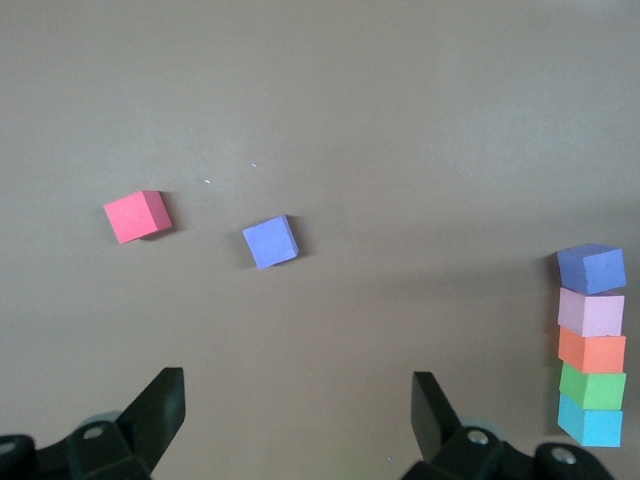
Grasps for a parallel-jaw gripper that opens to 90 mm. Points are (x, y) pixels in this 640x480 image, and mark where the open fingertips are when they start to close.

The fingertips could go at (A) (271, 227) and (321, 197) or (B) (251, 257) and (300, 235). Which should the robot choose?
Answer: B

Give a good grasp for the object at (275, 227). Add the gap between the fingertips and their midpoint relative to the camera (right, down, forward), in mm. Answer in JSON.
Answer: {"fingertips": [[247, 250], [299, 230]], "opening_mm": 83, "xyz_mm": [-75, -5, 583]}

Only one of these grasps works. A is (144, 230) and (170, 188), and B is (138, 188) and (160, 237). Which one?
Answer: B

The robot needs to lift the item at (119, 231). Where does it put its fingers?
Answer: [[133, 192], [164, 233]]

